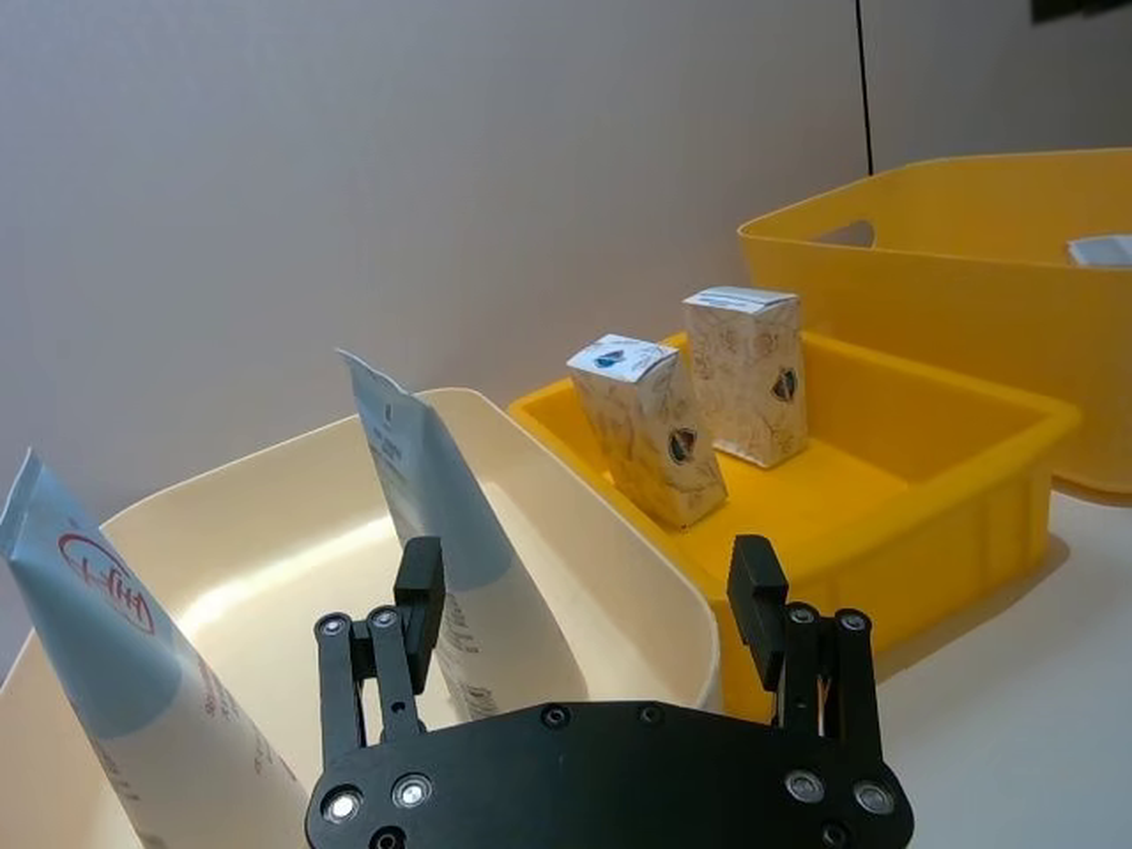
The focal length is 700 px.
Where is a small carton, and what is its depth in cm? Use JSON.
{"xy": [634, 388], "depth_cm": 34.0}
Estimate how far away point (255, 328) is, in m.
0.430
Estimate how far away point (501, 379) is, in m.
0.502
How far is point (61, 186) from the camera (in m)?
0.371
